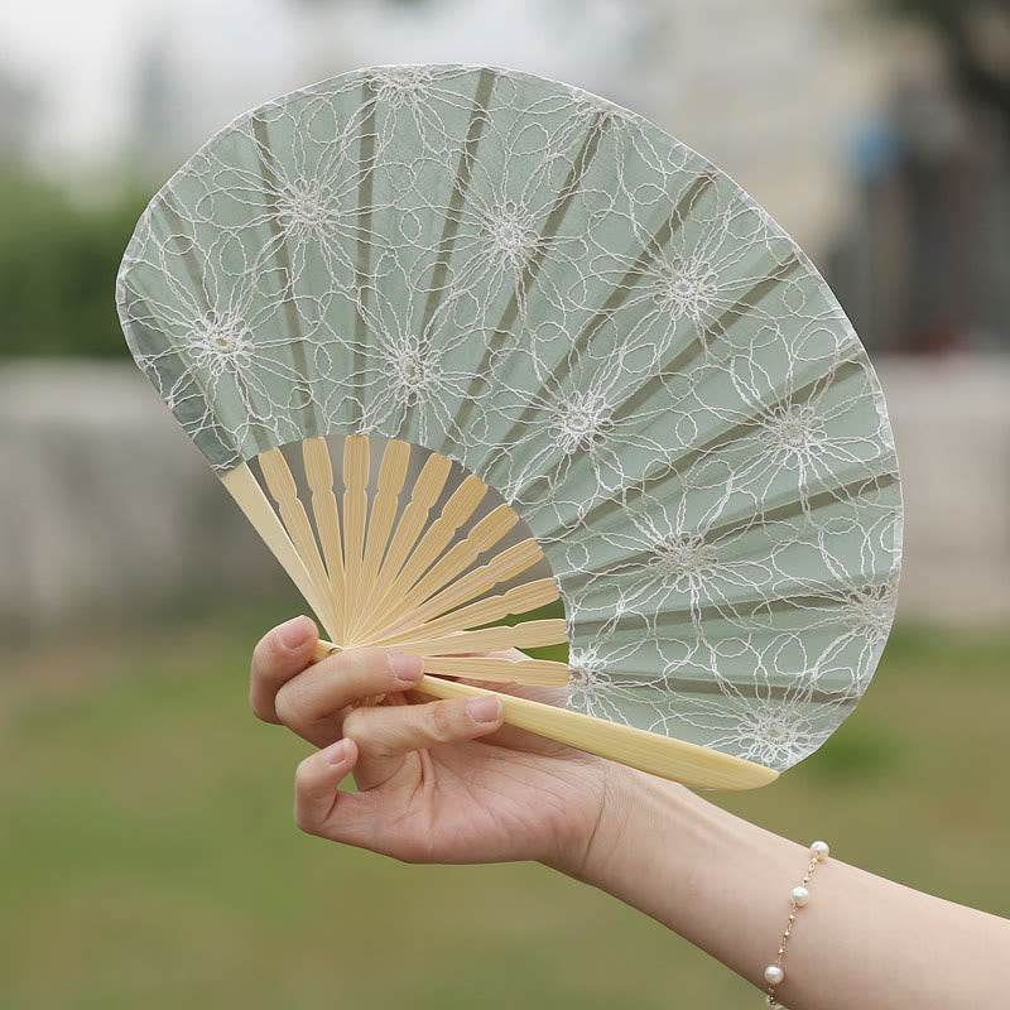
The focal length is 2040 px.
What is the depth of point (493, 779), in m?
0.72
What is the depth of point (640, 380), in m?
0.68
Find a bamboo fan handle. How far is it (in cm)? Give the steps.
Position in the image: (609, 740)
Edges: (317, 649), (772, 782)
Size in the image = sqrt((772 - 317)^2 + (782 - 649)^2) = 474 px
True size: about 15.5 cm
Depth = focal length * true size / size in the image = 2040 * 15.5 / 474 = 66.7 cm
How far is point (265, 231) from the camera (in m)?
0.68
